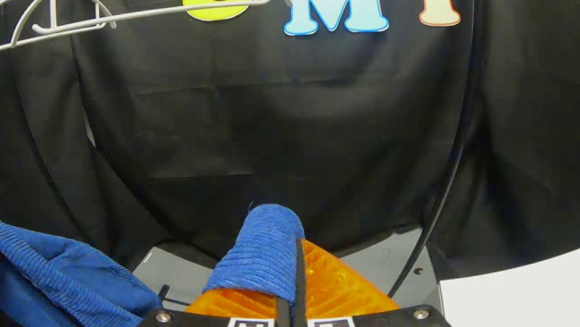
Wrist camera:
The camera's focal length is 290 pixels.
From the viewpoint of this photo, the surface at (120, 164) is 1070 millimeters away.
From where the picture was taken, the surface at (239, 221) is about 1143 millimeters away.
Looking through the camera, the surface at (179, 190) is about 1102 millimeters away.
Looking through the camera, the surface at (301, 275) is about 117 millimeters away.
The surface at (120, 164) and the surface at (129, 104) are 313 millimeters apart.
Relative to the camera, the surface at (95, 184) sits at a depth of 971 millimeters.
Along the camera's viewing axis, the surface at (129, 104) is 947 millimeters out.
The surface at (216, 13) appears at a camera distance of 825 millimeters.
